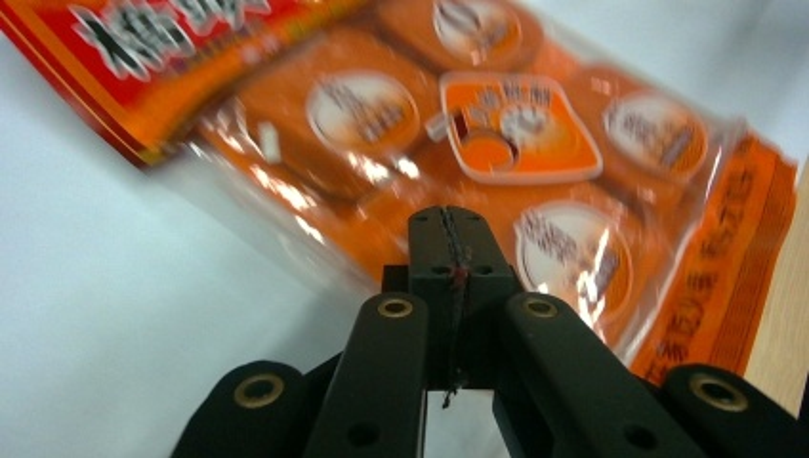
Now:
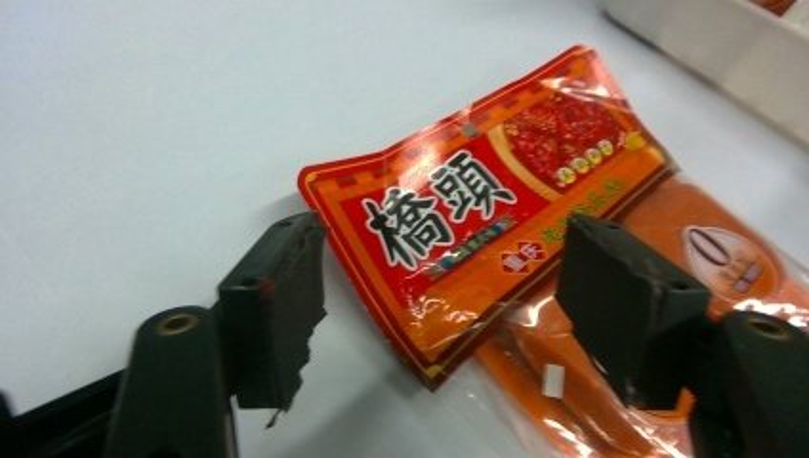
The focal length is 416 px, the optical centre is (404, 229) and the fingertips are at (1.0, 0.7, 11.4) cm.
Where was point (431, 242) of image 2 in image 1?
[166, 51]
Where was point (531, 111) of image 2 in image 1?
out of view
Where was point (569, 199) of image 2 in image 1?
[326, 3]
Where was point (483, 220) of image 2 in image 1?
[232, 30]
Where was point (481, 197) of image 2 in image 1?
[230, 9]
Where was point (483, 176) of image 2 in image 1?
out of view
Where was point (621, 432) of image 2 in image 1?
[336, 177]
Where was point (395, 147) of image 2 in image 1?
out of view
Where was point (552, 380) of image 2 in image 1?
[269, 142]
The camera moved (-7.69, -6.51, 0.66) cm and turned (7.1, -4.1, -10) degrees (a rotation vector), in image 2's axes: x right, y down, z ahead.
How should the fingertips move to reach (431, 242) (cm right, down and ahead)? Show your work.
In image 1: (166, 51)
Lens distortion: small
With the camera's turn undone = (166, 51) rotated by (-7.1, 4.1, 10) degrees = (241, 81)
Parallax in x = 241 - 431 = -190 px
Pixels from centre = 241 - 404 = -163 px
Depth = (focal length * move right - pixels from centre * move ahead) / parallax = (416 * (-7.69) - (-163) * 0.66) / (-190) = (-3199.04 - (-107.58)) / (-190) = -3091.46 / (-190) = 16.3 cm
Right of the camera = (x - centre x) * depth / focal length = (431 - 404) * 16.3 / 416 = 1.1 cm
Down from the camera = (y - centre y) * depth / focal length = (242 - 229) * 16.3 / 416 = 0.5 cm
Offset = (right, down, depth) - fingertips = (1.1, 0.5, 16.3) - (1.0, 0.7, 11.4) = (0.1, -0.2, 4.9) cm
Would closing now pinch that exact spot? no
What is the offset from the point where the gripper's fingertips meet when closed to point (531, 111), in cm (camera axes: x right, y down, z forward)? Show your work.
In image 1: out of view, so can't triangulate
Estimated depth: about 20.5 cm
Right of the camera = (x - centre x) * depth / focal length = (531 - 404) * 20.5 / 416 = 6.3 cm
Down from the camera = (y - centre y) * depth / focal length = (111 - 229) * 20.5 / 416 = -5.8 cm
Offset = (right, down, depth) - fingertips = (6.3, -5.8, 20.5) - (1.0, 0.7, 11.4) = (5.3, -6.5, 9.1) cm
Would closing now pinch that exact spot? no
